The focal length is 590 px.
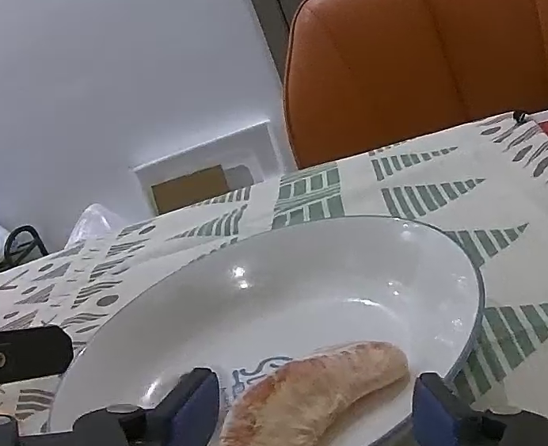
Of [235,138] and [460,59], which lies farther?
[235,138]

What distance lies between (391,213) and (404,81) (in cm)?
40.4

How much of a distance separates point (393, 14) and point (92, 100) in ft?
4.260

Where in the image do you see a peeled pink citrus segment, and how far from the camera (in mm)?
(312, 412), 212 mm

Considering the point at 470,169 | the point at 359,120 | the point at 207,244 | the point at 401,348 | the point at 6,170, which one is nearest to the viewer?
the point at 401,348

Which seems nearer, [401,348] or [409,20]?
[401,348]

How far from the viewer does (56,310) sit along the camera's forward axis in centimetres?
47.3

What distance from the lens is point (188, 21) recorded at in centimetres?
168.9

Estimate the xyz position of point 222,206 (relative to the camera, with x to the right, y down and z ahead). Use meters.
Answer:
(-0.049, -0.016, 0.559)

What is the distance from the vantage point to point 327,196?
470mm

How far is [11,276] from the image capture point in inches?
24.58

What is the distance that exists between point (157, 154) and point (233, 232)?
1446 mm

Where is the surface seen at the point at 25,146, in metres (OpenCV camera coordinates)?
(-0.858, -0.267, 1.905)

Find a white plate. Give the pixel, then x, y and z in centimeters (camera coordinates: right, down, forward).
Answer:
(447,265), at (7.8, 1.9, 25.9)

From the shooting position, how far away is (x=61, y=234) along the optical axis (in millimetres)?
2012

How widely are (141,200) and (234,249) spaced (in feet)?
5.357

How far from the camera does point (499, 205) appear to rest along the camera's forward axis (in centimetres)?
35.7

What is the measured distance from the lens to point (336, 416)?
21.7 cm

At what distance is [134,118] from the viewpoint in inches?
71.88
